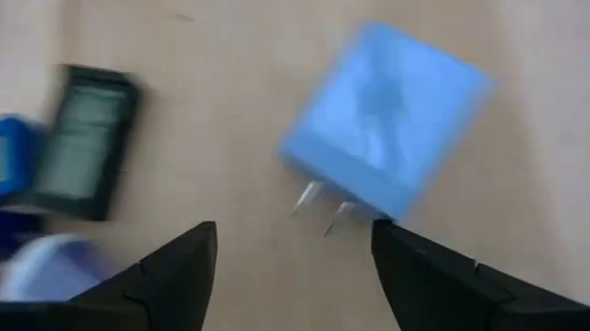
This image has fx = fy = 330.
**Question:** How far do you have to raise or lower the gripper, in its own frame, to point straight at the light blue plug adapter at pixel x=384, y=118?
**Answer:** 3.6 cm up

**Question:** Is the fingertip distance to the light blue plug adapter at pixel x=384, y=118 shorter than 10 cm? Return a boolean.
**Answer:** True

